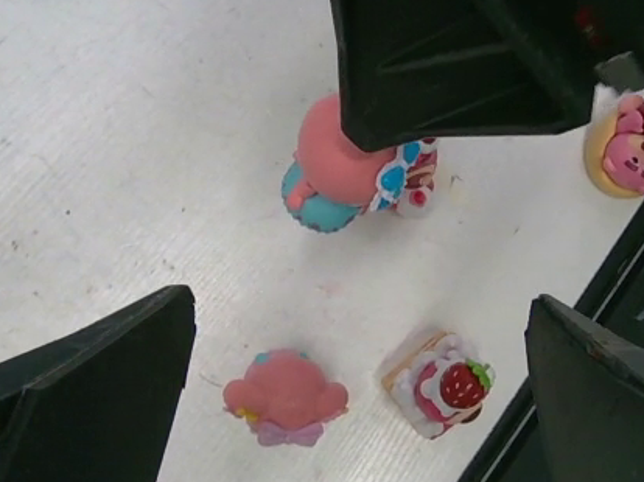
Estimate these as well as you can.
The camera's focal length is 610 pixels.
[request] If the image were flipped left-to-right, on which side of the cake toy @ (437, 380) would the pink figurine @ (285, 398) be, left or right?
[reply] right
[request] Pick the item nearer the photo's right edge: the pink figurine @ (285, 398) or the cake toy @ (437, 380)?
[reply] the cake toy
